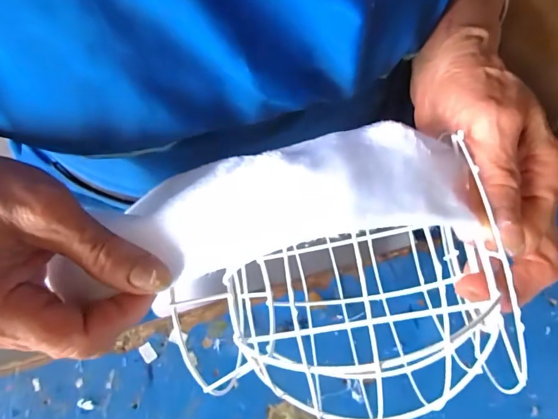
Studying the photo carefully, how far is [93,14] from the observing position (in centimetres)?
15.5

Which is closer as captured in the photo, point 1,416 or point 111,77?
point 111,77

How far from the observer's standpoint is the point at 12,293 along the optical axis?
154 millimetres

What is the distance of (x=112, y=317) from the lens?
17.0 cm

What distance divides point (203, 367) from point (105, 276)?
12.9cm

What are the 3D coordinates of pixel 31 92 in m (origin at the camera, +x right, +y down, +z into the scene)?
(-0.108, -0.051, 0.174)

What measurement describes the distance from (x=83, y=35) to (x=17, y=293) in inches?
4.12

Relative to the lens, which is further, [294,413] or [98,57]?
[294,413]

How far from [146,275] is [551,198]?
177 millimetres

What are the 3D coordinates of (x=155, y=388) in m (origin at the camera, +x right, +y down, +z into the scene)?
(-0.082, 0.119, 0.266)

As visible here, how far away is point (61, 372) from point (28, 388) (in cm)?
2.2

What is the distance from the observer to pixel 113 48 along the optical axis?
16.6 cm

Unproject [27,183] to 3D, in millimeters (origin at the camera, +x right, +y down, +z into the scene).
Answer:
(-104, -11, 165)

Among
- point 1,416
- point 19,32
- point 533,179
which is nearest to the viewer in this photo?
point 19,32

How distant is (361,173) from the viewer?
163mm

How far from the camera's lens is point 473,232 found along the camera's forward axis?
167mm

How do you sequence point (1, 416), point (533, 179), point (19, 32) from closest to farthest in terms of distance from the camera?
point (19, 32) < point (533, 179) < point (1, 416)

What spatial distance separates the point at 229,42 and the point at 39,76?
8.1cm

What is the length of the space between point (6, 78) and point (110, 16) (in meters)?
0.055

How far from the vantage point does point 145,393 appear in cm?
26.5

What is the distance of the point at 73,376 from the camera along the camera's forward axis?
26.7 cm

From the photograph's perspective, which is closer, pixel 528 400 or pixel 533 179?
pixel 533 179

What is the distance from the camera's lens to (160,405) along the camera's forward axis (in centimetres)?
26.3
